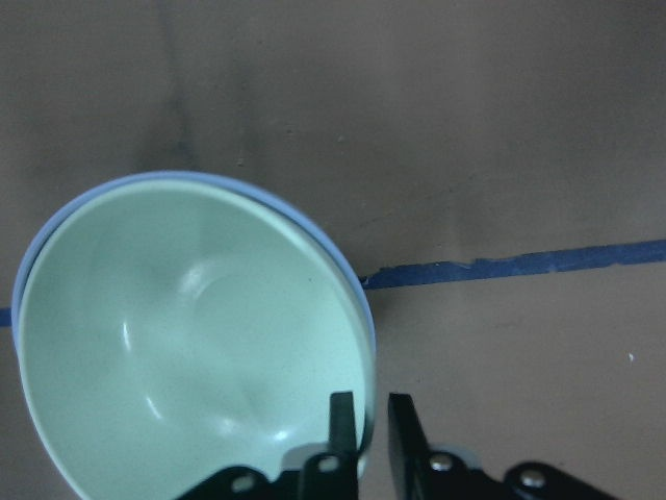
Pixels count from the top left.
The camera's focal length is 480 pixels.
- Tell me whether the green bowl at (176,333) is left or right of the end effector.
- Pretty sure it's left.
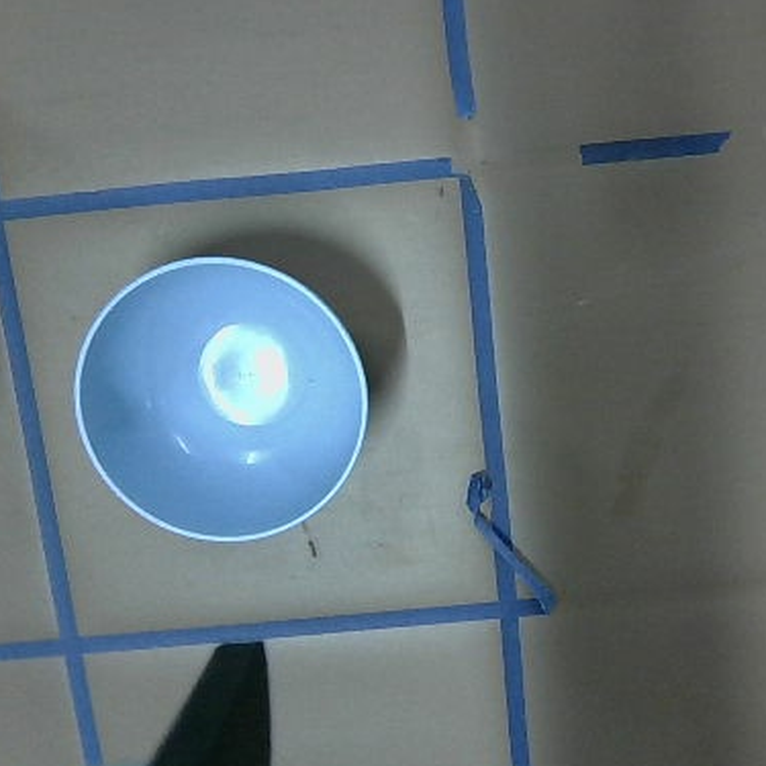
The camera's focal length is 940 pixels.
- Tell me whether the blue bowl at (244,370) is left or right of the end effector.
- Pretty sure it's left.
